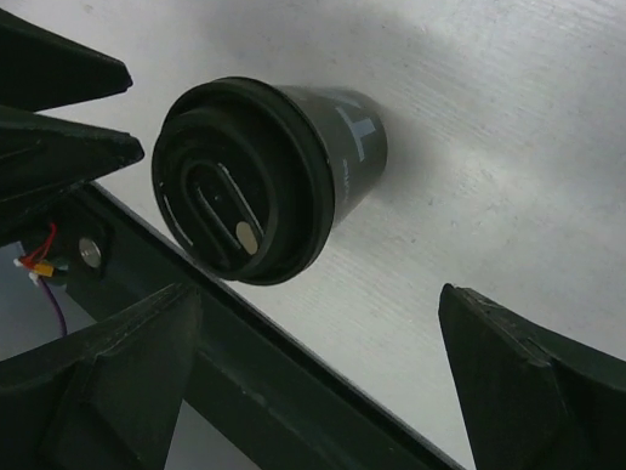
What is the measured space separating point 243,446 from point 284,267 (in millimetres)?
301

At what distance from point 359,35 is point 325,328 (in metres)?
0.194

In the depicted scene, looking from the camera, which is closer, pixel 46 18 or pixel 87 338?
pixel 87 338

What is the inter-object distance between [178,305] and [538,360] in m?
0.085

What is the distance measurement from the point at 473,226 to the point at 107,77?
0.641 ft

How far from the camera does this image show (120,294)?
0.455 metres

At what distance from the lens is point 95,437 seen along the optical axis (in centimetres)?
8.6

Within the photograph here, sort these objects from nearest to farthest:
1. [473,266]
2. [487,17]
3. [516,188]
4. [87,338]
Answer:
1. [87,338]
2. [487,17]
3. [516,188]
4. [473,266]

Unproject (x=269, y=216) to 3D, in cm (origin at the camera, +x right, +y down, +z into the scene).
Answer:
(-1.7, -0.7, 18.6)

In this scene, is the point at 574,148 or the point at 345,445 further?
the point at 345,445

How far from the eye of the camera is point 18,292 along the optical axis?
570 mm

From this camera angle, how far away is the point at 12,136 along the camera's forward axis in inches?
6.23

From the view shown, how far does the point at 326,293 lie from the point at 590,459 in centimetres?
25.9

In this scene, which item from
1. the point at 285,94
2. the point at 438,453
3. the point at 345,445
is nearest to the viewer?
the point at 285,94

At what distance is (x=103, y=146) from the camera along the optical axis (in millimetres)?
179

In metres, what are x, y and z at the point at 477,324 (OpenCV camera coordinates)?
(0.040, 0.022, 0.116)

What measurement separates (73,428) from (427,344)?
9.84 inches

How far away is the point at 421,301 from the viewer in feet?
0.955

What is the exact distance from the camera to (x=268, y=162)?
17.9cm

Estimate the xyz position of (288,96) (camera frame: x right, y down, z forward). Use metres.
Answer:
(-0.010, -0.054, 0.185)

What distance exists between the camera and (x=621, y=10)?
191 mm

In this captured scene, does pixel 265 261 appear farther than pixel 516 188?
No

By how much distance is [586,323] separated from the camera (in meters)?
0.245
